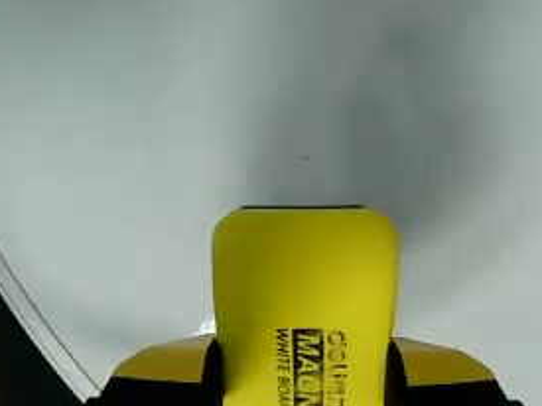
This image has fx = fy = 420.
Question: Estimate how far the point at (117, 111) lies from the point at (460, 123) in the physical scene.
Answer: Roughly 6.1 inches

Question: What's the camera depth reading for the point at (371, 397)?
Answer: Roughly 3.7 inches

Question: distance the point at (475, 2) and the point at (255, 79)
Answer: Roughly 4.3 inches

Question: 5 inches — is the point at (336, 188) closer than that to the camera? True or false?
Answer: False

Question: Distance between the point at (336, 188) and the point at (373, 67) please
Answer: Roughly 2.1 inches

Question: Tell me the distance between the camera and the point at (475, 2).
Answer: Roughly 6.3 inches

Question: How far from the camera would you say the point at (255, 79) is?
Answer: Roughly 6.8 inches

